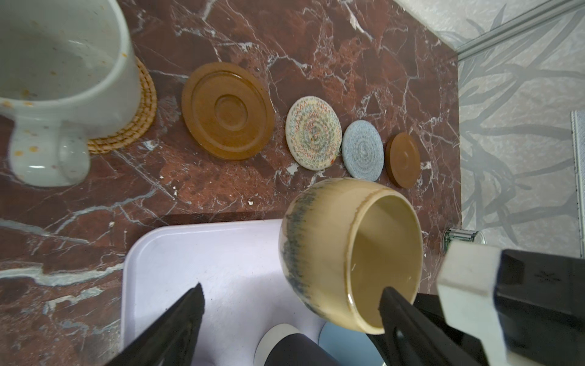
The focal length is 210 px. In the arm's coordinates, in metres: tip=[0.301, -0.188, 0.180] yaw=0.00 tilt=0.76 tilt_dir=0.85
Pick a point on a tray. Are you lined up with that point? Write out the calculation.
Tray: pixel (205, 253)
Where the gripper would land, going straight down: (214, 239)
Error right in the picture ≈ -0.009 m
Error up in the picture ≈ -0.014 m
Picture right, in the arm's axes = (cos(yaw), sin(yaw)) = (cos(0.00), sin(0.00)) = (1.000, 0.000)
Picture up, in the arm's axes = (-sin(yaw), cos(yaw)) = (0.000, 1.000)
Move = error right * picture right + error up * picture up = -0.009 * (1.000, 0.000) + (-0.014) * (0.000, 1.000) = (-0.009, -0.014) m
Target = tip + move = (0.301, -0.188) + (-0.009, -0.014) = (0.292, -0.202) m
Distance to move = sqrt((-0.009)^2 + (-0.014)^2) = 0.017 m
Lined up (within 0.02 m)? 0.017 < 0.02, so yes
